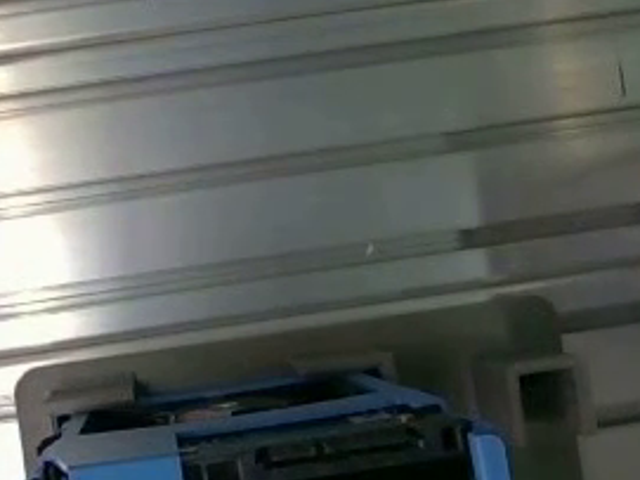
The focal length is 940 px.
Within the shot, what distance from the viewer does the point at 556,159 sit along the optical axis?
0.401 metres

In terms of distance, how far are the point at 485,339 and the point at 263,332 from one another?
0.290ft

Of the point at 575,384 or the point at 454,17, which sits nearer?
the point at 575,384

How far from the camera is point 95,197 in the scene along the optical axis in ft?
1.214

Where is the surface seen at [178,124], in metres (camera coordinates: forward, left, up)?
(0.375, 0.057, 0.047)

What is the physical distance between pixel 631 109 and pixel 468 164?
7.2 centimetres

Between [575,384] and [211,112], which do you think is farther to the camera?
[211,112]

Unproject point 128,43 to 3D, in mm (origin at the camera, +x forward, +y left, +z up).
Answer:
(373, 77, 80)

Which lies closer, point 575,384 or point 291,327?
point 575,384

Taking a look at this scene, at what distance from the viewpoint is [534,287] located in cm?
39.7

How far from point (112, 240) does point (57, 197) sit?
2.8cm

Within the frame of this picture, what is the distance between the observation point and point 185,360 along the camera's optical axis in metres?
0.367

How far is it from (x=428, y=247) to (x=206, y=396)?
112 millimetres

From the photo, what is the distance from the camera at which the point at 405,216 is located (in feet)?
1.276

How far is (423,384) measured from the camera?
1.257ft

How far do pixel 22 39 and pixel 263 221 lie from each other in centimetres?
12.2

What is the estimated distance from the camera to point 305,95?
384mm

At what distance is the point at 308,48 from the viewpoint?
38.5 centimetres

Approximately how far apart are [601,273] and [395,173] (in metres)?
0.093

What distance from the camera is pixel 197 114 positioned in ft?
1.234

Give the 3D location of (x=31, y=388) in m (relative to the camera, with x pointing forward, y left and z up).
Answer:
(0.354, 0.112, -0.058)
